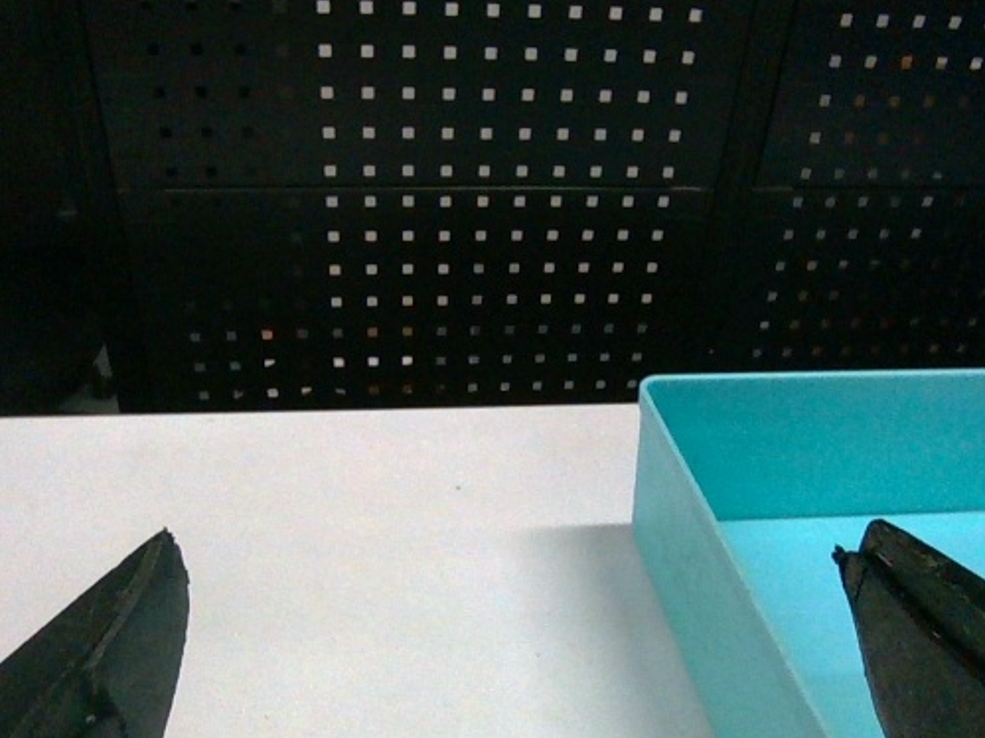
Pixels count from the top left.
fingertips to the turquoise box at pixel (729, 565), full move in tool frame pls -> Right by 10.6 centimetres; down by 15.8 centimetres; forward by 16.5 centimetres
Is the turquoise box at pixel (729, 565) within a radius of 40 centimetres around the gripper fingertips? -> Yes
